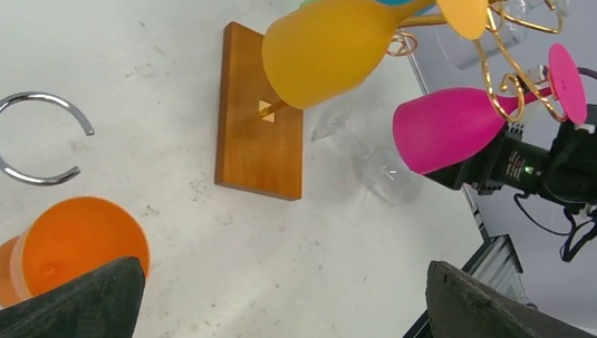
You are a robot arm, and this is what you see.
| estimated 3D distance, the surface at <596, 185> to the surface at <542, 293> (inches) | 22.1 |
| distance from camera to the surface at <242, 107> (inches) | 23.9 |
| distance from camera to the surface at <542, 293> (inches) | 39.3 |
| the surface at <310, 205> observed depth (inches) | 26.4 |
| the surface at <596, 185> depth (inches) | 20.8 |
